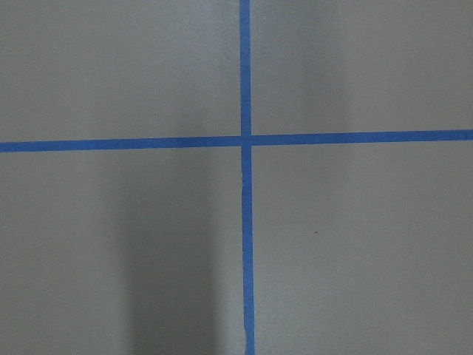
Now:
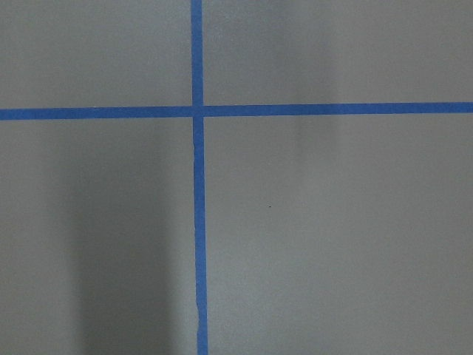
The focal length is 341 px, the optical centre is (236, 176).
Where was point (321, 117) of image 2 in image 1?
[365, 145]
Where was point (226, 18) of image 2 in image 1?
[273, 54]
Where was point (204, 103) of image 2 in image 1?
[252, 133]
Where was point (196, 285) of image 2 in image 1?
[244, 308]
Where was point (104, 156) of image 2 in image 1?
[159, 183]
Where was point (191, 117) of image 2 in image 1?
[239, 146]
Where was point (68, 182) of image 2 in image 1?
[125, 207]
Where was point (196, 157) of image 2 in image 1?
[244, 183]
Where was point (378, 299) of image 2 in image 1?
[426, 327]
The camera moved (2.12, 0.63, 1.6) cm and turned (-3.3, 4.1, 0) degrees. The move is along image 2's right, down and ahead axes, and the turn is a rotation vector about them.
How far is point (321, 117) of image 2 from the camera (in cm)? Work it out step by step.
In image 1: (365, 145)
Lens distortion: small
Corrected for the turn = (365, 145) rotated by (3.3, -4.1, 0) degrees = (339, 126)
Parallax in x = 339 − 321 = 18 px
Pixels from centre = 339 − 236 = 103 px
Depth = (focal length × move right − pixels from centre × move ahead) ÷ parallax = (341 × 2.12 − 103 × 1.6) ÷ 18 = (722.92 − 164.8) ÷ 18 = 558.12 ÷ 18 = 31.0 cm
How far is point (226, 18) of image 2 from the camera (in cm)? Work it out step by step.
In image 1: (273, 54)
Lens distortion: small
Corrected for the turn = (273, 54) rotated by (3.3, -4.1, 0) degrees = (249, 32)
Parallax in x = 249 − 226 = 23 px
Pixels from centre = 249 − 236 = 13 px
Depth = (focal length × move right − pixels from centre × move ahead) ÷ parallax = (341 × 2.12 − 13 × 1.6) ÷ 23 = (722.92 − 20.8) ÷ 23 = 702.12 ÷ 23 = 30.5 cm
